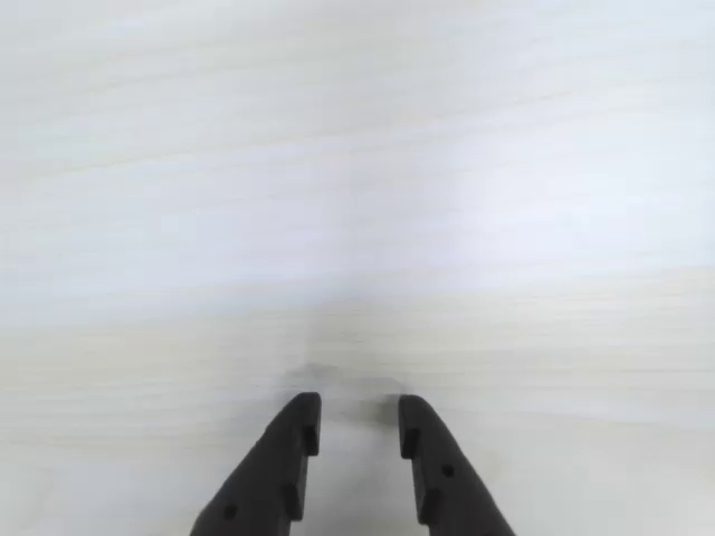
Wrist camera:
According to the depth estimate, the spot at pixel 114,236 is 14 cm from the camera.
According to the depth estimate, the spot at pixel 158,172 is 14 cm from the camera.
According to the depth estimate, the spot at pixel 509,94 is 13 cm from the camera.
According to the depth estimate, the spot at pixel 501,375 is 13 cm from the camera.
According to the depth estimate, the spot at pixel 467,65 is 13 cm from the camera.
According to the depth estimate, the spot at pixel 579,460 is 12 cm from the camera.
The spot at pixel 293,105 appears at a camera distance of 14 cm.
